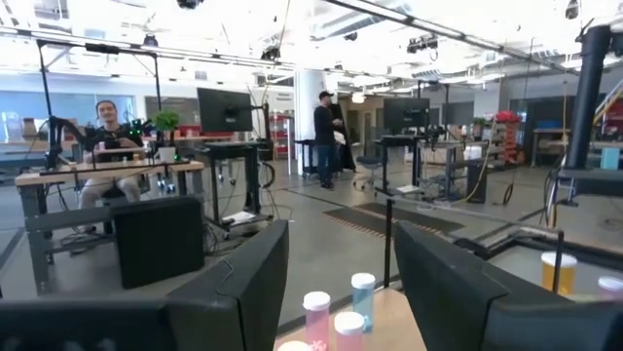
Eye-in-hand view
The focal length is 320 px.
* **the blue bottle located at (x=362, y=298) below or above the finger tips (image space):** below
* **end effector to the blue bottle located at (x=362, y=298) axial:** 193 millimeters
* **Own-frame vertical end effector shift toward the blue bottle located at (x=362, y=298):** down
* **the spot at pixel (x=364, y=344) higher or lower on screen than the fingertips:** lower
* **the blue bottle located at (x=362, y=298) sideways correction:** right: 44 millimeters
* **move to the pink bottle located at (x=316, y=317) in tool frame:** left: 8 millimeters, down: 180 millimeters and forward: 149 millimeters
